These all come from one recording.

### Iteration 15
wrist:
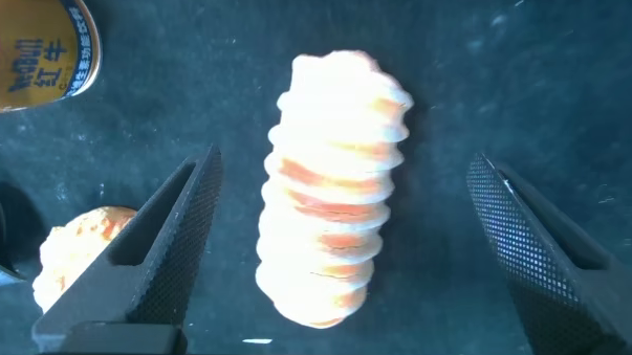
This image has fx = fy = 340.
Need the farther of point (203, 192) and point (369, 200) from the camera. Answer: point (369, 200)
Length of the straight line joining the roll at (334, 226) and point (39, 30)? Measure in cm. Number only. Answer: 15.3
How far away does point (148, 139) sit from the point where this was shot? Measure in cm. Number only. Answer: 19.6
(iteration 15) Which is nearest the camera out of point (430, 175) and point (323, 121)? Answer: point (323, 121)

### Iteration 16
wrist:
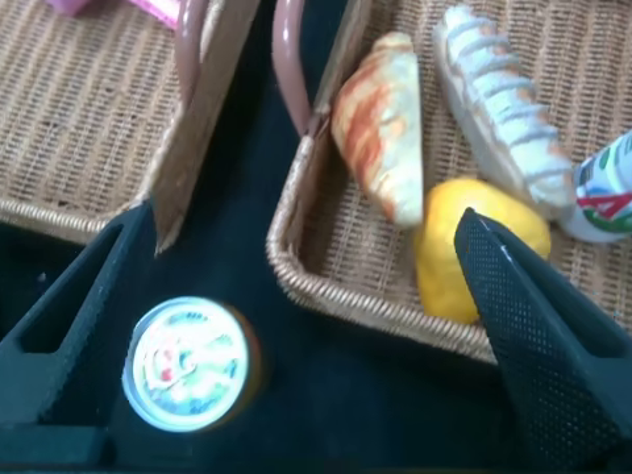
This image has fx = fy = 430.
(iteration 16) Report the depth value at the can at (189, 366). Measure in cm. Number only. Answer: 19.3
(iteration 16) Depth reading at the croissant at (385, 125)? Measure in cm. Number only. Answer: 23.4
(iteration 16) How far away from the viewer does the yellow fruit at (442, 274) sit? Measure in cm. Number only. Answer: 24.2
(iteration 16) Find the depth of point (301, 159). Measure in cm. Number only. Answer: 24.2
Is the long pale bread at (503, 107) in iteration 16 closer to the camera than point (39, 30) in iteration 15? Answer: no
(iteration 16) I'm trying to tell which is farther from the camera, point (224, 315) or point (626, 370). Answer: point (224, 315)
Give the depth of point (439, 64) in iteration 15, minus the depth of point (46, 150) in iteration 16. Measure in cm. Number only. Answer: -15.8
